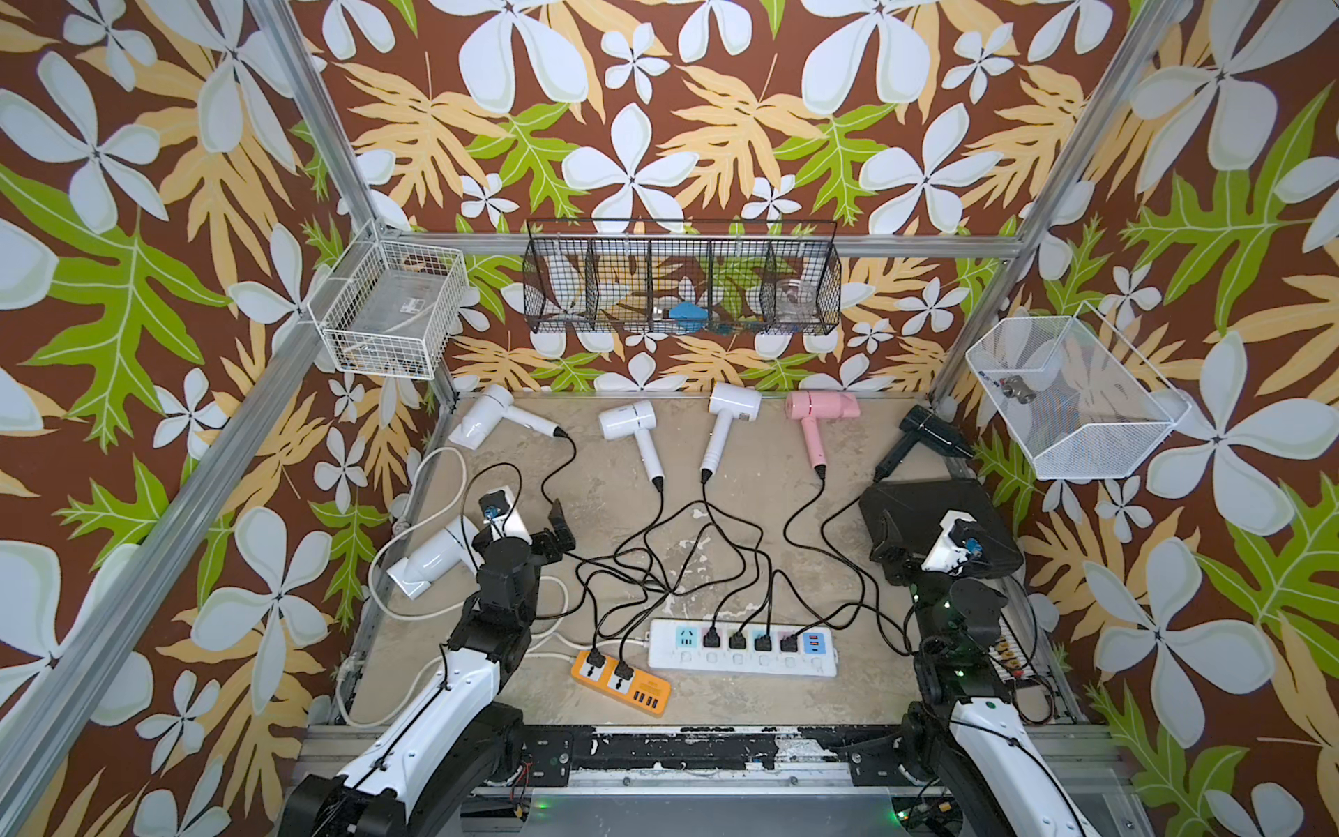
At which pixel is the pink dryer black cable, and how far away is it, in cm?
(763, 643), 81.4 cm
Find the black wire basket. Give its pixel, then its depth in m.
(592, 276), 0.983 m
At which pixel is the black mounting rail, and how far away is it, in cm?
(872, 756), 74.9 cm
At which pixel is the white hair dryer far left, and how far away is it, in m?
(493, 406), 1.142 m
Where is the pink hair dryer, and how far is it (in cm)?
(810, 406), 113.5 cm
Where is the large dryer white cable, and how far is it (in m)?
(376, 600), 0.918 m
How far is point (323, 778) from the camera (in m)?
0.43
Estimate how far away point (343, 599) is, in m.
0.88
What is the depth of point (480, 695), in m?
0.57
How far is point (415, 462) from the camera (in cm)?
113.2
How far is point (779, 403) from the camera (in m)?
1.22
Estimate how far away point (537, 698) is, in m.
0.81
